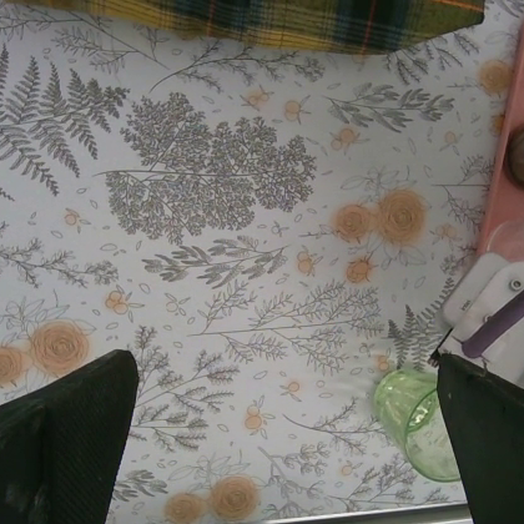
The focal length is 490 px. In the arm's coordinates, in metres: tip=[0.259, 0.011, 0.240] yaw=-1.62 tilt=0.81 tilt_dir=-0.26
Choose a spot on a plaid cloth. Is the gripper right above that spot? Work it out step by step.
Plaid cloth: at (328, 25)
Spot straight below the gripper: (221, 301)
Offset right in the picture ≈ 0.073 m
Offset up in the picture ≈ 0.196 m
Picture right, in the arm's axes = (cos(yaw), sin(yaw)) = (cos(-1.62), sin(-1.62)) = (-0.049, -0.999)
Picture up, in the arm's axes = (-sin(yaw), cos(yaw)) = (0.999, -0.049)
Move = offset right * picture right + offset up * picture up = 0.073 * (-0.049, -0.999) + 0.196 * (0.999, -0.049) = (0.192, -0.083) m
Target = tip + move = (0.259, 0.011) + (0.192, -0.083) = (0.451, -0.072) m
Distance to move = sqrt(0.192^2 + (-0.083)^2) = 0.209 m
Lined up (within 0.02 m)? 0.209 >= 0.02, so no
